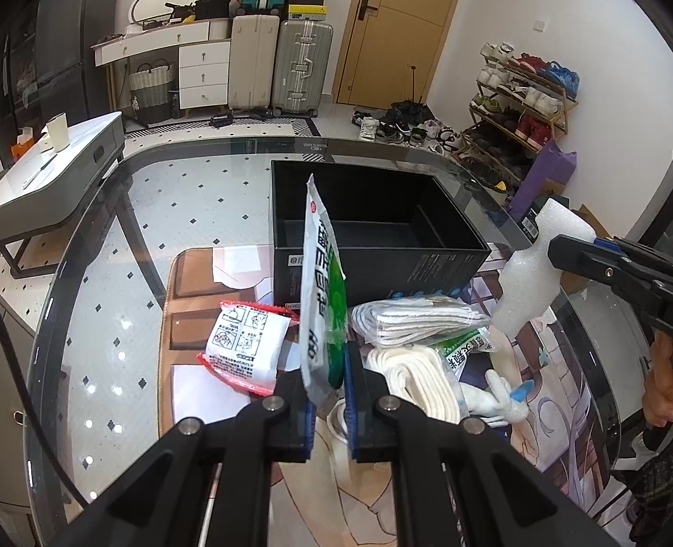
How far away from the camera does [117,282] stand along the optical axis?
0.662 ft

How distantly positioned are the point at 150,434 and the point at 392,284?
0.687ft

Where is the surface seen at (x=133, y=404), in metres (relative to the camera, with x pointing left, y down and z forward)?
(0.144, 0.092, 0.138)

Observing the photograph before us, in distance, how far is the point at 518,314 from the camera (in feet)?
0.450

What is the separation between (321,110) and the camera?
6.065 feet

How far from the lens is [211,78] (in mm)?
1302

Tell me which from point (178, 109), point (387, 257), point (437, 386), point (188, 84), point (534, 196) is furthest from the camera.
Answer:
point (178, 109)

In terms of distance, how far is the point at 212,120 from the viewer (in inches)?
55.82

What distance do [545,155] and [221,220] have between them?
153.3 cm

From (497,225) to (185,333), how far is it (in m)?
0.457

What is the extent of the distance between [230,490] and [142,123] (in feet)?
7.350

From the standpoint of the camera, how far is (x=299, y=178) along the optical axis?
0.245m

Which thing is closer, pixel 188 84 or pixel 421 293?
pixel 421 293

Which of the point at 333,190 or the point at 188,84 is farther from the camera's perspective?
the point at 188,84

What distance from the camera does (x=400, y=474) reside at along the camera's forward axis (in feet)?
0.167

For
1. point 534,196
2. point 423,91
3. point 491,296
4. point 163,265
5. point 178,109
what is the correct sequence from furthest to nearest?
point 423,91 → point 178,109 → point 534,196 → point 491,296 → point 163,265

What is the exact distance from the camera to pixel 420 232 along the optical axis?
29.3 centimetres

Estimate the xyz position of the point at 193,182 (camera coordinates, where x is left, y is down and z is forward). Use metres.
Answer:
(0.196, -0.126, 0.325)

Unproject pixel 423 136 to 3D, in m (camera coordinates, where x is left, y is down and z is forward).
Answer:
(-0.610, -0.960, 1.678)

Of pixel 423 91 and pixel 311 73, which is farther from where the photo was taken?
pixel 423 91

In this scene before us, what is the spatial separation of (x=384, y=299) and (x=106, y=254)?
11.48 inches

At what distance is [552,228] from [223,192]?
0.340 meters

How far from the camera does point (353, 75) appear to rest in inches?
75.16
